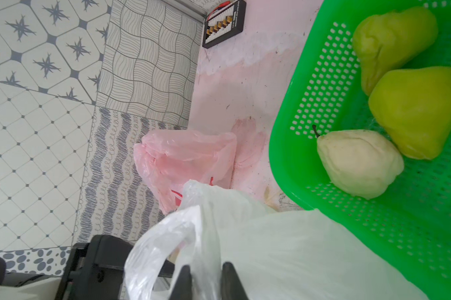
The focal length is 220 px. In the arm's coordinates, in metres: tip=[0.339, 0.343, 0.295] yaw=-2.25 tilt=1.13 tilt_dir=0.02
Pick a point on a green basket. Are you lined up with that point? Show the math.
Green basket: pixel (443, 224)
Spot straight below the gripper: (402, 245)
Offset right in the image ≈ 0.036 m
Offset up in the image ≈ 0.022 m
Image right, in the arm's axes = (cos(yaw), sin(yaw)) = (cos(-2.25), sin(-2.25)) = (-0.628, -0.778)
Image up, in the arm's axes = (-sin(yaw), cos(yaw)) = (0.778, -0.628)
Move = offset right · image right + offset up · image up = 0.036 · (-0.628, -0.778) + 0.022 · (0.778, -0.628) = (-0.005, -0.042) m
Target = tip + move = (0.339, 0.343) + (-0.005, -0.042) = (0.334, 0.301) m
Distance to move = √((-0.005)² + (-0.042)²) = 0.042 m
Lined up (within 0.02 m)? 0.042 ≥ 0.02, so no
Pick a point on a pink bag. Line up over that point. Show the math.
Pink bag: pixel (177, 156)
Spot straight below the gripper: (402, 245)
Offset right in the image ≈ -0.270 m
Offset up in the image ≈ 0.133 m
Image right, in the arm's axes = (cos(yaw), sin(yaw)) = (cos(-2.25), sin(-2.25)) = (-0.628, -0.778)
Image up, in the arm's axes = (-sin(yaw), cos(yaw)) = (0.778, -0.628)
Move = offset right · image right + offset up · image up = -0.270 · (-0.628, -0.778) + 0.133 · (0.778, -0.628) = (0.273, 0.127) m
Target = tip + move = (0.339, 0.343) + (0.273, 0.127) = (0.612, 0.470) m
Distance to move = √(0.273² + 0.127²) = 0.301 m
Lined up to begin with (within 0.02 m)? 0.301 ≥ 0.02, so no
